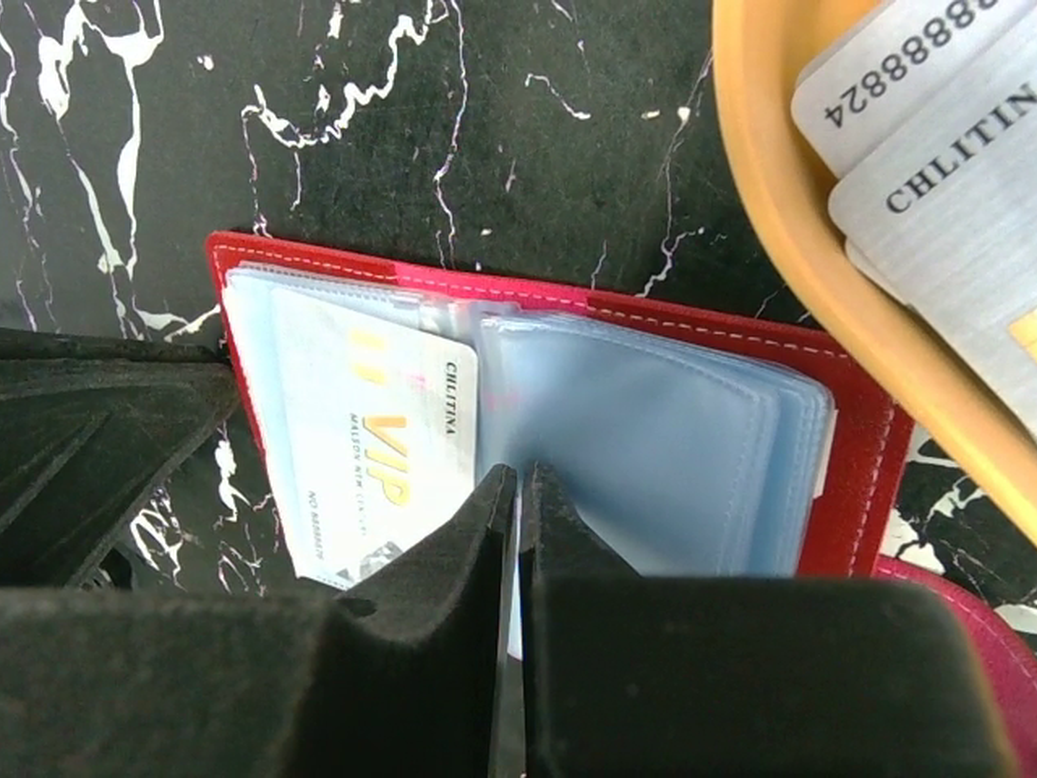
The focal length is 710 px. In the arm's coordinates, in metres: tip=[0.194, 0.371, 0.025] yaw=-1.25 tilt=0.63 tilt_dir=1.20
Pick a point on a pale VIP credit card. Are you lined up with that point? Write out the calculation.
Pale VIP credit card: at (1036, 209)
Going straight down, the gripper lands at: (538, 457)
Gap right in the image: about 0.075 m
Gap up in the image: about 0.069 m
Image right, in the arm's axes = (cos(yaw), sin(yaw)) = (cos(-1.25), sin(-1.25)) = (0.315, -0.949)
Image up, in the arm's axes = (-sin(yaw), cos(yaw)) = (0.949, 0.315)
Move = gap right * image right + gap up * image up = 0.075 * (0.315, -0.949) + 0.069 * (0.949, 0.315) = (0.089, -0.049) m
Target = tip + move = (0.194, 0.371) + (0.089, -0.049) = (0.283, 0.322) m
Length of the move = sqrt(0.089^2 + (-0.049)^2) = 0.102 m
Lined up (within 0.02 m)? 0.102 >= 0.02, so no
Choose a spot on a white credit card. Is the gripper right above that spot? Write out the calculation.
White credit card: at (378, 380)
Going straight down, the gripper lands at: (538, 457)
Gap right in the image: about -0.035 m
Gap up in the image: about 0.016 m
Image right, in the arm's axes = (cos(yaw), sin(yaw)) = (cos(-1.25), sin(-1.25)) = (0.315, -0.949)
Image up, in the arm's axes = (-sin(yaw), cos(yaw)) = (0.949, 0.315)
Move = gap right * image right + gap up * image up = -0.035 * (0.315, -0.949) + 0.016 * (0.949, 0.315) = (0.004, 0.038) m
Target = tip + move = (0.194, 0.371) + (0.004, 0.038) = (0.198, 0.409) m
Length of the move = sqrt(0.004^2 + 0.038^2) = 0.038 m
Lined up (within 0.02 m)? 0.038 >= 0.02, so no
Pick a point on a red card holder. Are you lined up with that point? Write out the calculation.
Red card holder: at (874, 425)
Going straight down, the gripper lands at: (538, 457)
Gap right in the image: about 0.065 m
Gap up in the image: about 0.028 m
Image right, in the arm's axes = (cos(yaw), sin(yaw)) = (cos(-1.25), sin(-1.25)) = (0.315, -0.949)
Image up, in the arm's axes = (-sin(yaw), cos(yaw)) = (0.949, 0.315)
Move = gap right * image right + gap up * image up = 0.065 * (0.315, -0.949) + 0.028 * (0.949, 0.315) = (0.047, -0.053) m
Target = tip + move = (0.194, 0.371) + (0.047, -0.053) = (0.241, 0.318) m
Length of the move = sqrt(0.047^2 + (-0.053)^2) = 0.071 m
Lined up (within 0.02 m)? 0.071 >= 0.02, so no
